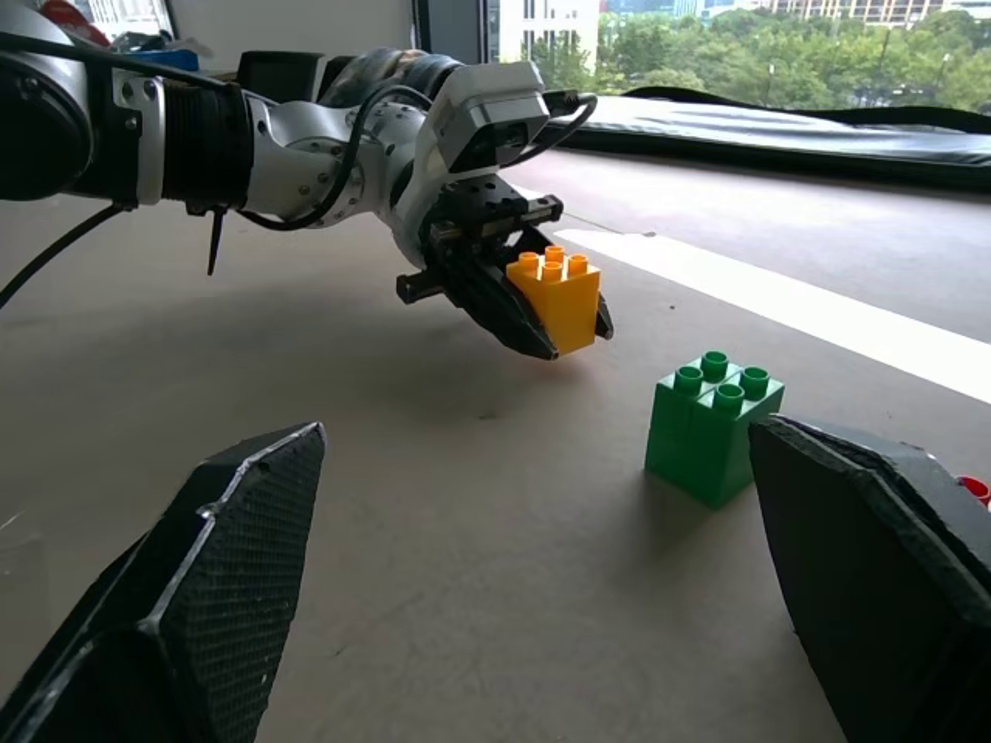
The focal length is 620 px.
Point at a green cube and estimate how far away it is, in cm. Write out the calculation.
Pixel: (706, 403)
Edges: (683, 487), (730, 365)
Span in pixels = sqrt((730 - 683)^2 + (487 - 365)^2) = 131 px
Physical span ≈ 4.7 cm
Distance = focal length * physical span / span in pixels = 620 * 4.7 / 131 = 22.2 cm
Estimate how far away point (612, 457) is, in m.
0.234
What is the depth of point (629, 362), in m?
0.288
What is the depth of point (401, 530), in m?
0.207
